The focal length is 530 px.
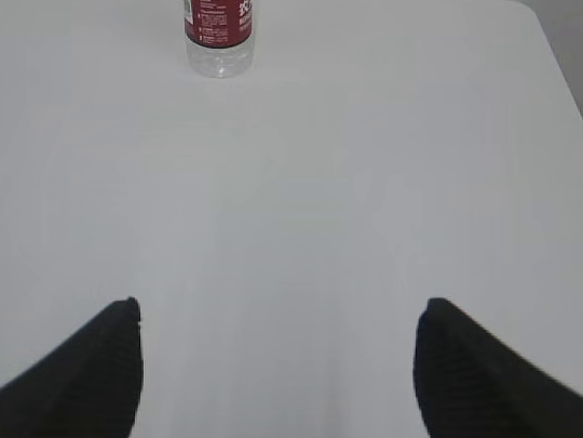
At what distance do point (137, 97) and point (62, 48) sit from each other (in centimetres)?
10.5

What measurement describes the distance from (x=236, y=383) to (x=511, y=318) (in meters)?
0.191

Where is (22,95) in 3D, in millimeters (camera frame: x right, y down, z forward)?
(-240, -110, 469)

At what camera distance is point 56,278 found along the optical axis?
1.194ft

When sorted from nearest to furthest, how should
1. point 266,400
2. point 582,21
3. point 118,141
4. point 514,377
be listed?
point 514,377 → point 266,400 → point 118,141 → point 582,21

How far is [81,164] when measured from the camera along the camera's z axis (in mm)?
428

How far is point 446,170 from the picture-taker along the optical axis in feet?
1.480

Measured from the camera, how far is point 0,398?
0.078 meters

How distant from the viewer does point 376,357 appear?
0.346 meters

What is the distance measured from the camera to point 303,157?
1.474 ft

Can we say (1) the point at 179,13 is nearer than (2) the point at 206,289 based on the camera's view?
No

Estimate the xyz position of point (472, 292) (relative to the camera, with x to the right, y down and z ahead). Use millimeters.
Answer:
(128, 52, 381)

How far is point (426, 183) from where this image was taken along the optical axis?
0.440 m

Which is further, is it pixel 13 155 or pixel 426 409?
pixel 13 155

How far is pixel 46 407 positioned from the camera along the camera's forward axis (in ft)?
0.249

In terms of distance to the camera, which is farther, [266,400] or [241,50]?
[241,50]

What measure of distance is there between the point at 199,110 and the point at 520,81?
1.039 ft

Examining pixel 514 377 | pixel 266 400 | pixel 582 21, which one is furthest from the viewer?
pixel 582 21

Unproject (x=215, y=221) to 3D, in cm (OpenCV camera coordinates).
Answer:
(-5.8, 0.2, 40.2)

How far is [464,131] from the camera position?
48.1 cm

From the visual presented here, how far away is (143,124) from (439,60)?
0.994ft

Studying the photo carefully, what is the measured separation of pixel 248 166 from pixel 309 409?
7.94 inches

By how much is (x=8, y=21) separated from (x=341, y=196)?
0.387 meters
